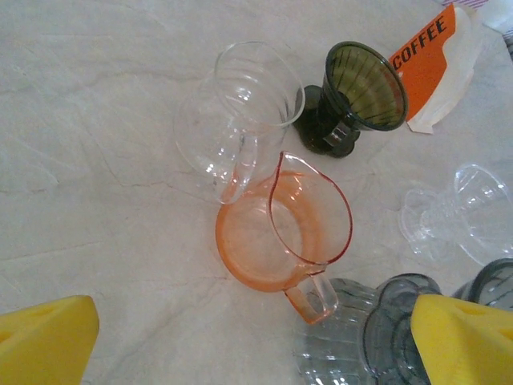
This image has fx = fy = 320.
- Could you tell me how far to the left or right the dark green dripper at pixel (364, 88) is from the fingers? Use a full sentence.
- Relative to the jaws, the side-to-side position of the dark green dripper at pixel (364, 88) is 13.1 centimetres to the right.
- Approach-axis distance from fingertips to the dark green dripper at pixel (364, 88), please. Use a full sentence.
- The remaining forward travel before the fingers are even with the dark green dripper at pixel (364, 88) is 31.4 centimetres.
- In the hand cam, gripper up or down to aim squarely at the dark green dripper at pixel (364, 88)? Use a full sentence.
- For pointing at the dark green dripper at pixel (364, 88), the required shift in the wrist image is up.
